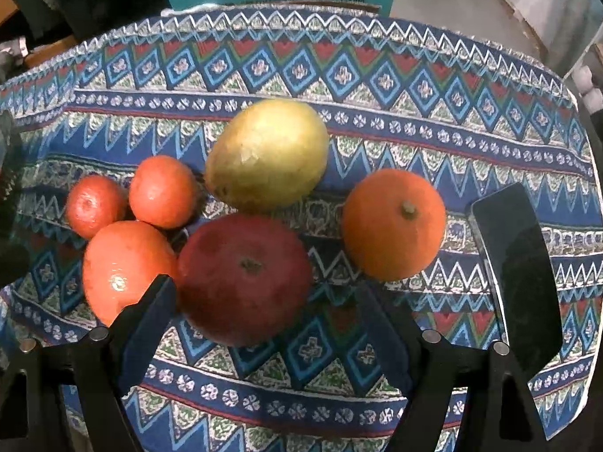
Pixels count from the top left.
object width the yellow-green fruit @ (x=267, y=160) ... 5.8 centimeters
